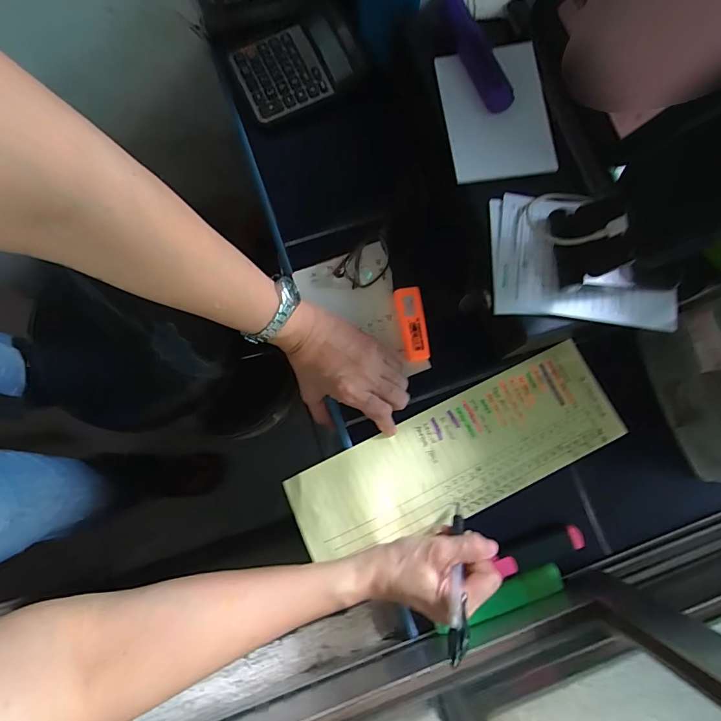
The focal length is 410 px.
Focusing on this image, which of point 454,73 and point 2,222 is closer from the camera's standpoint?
point 2,222

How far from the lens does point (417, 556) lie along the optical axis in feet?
1.09

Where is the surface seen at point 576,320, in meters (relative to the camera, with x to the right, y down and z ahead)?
(0.176, -0.033, 0.337)

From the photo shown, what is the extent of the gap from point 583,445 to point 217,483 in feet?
3.19

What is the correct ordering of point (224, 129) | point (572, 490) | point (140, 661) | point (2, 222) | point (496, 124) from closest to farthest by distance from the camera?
point (2, 222) → point (140, 661) → point (496, 124) → point (572, 490) → point (224, 129)

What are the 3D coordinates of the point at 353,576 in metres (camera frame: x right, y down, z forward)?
(-0.006, 0.174, 0.333)

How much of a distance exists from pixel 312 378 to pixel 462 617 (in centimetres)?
22.7

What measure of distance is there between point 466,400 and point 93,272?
1.077 feet

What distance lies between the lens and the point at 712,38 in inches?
13.11

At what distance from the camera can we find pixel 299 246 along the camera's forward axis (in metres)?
0.45

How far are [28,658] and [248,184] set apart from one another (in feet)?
2.22

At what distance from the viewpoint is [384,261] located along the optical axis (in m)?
0.45

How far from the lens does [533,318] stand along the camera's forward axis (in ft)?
1.12

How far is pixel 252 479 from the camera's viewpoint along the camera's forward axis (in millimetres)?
1134

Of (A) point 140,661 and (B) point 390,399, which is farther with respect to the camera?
(B) point 390,399

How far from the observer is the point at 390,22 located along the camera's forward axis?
16.65 inches

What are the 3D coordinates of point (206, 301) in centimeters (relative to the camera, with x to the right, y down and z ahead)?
(-10.4, -4.0, 28.1)

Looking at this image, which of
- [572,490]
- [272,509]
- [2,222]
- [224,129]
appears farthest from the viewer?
[272,509]

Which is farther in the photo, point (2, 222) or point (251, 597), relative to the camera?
point (251, 597)

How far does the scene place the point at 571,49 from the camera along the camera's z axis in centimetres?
36.2

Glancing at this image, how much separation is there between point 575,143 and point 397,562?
39.1 cm

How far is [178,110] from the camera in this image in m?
0.62

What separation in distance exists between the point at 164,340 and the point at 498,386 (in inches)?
19.21
